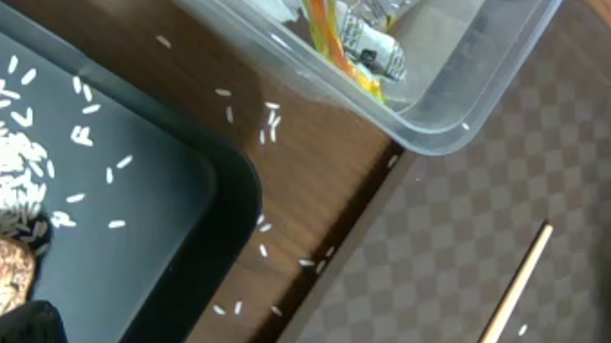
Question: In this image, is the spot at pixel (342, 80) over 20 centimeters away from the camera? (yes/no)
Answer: No.

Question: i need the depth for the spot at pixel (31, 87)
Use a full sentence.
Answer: The spot at pixel (31, 87) sits 22.9 centimeters from the camera.

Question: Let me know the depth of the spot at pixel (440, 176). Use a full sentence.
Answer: Measured from the camera, the spot at pixel (440, 176) is 29.3 centimeters away.

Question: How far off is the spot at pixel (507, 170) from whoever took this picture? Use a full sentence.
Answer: From the lens, the spot at pixel (507, 170) is about 30.6 centimeters away.

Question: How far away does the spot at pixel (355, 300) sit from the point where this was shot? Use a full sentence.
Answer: The spot at pixel (355, 300) appears at a camera distance of 28.8 centimeters.

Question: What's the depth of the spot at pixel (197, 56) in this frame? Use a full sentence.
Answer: The spot at pixel (197, 56) sits 25.0 centimeters from the camera.

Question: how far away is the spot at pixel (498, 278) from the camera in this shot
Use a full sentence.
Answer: The depth of the spot at pixel (498, 278) is 31.4 centimeters.

